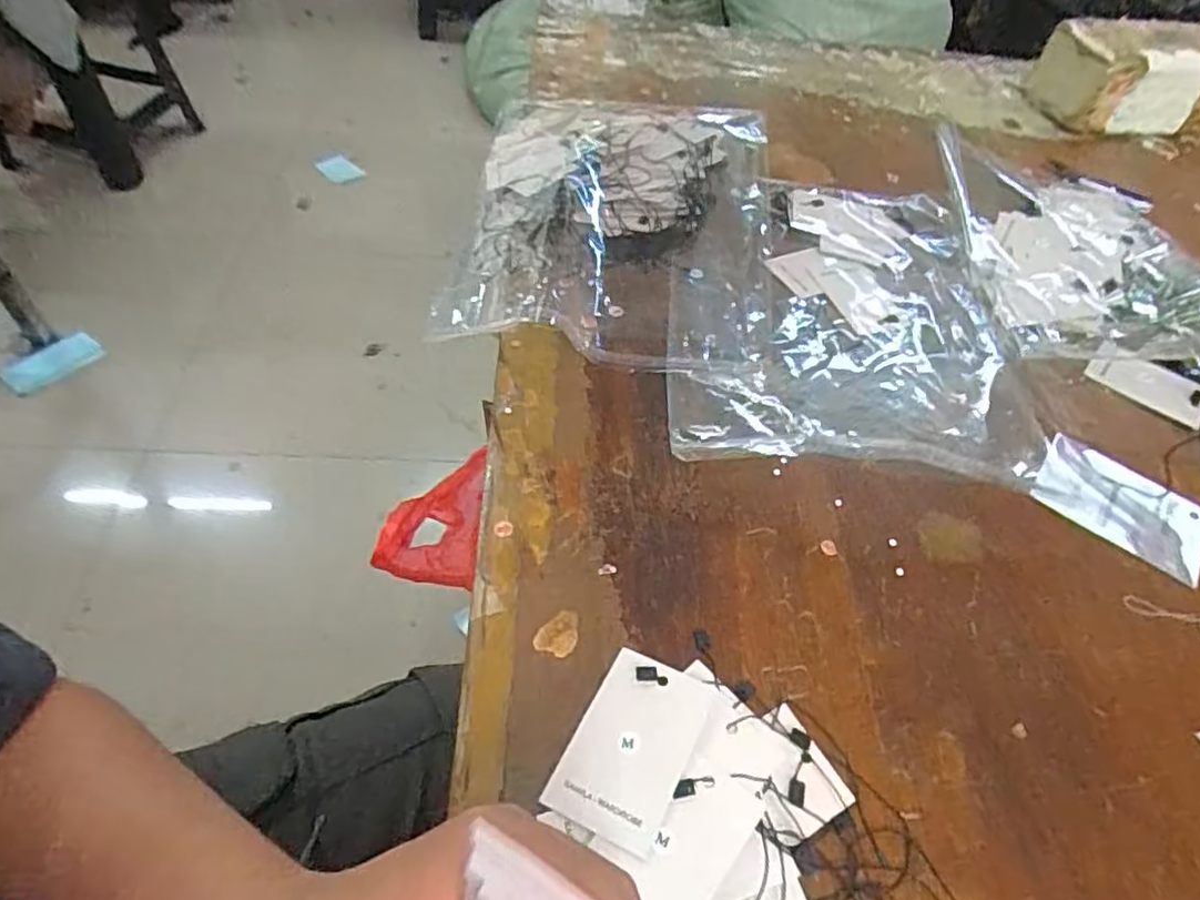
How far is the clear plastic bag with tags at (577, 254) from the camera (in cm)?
56.1
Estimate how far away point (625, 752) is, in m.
0.317
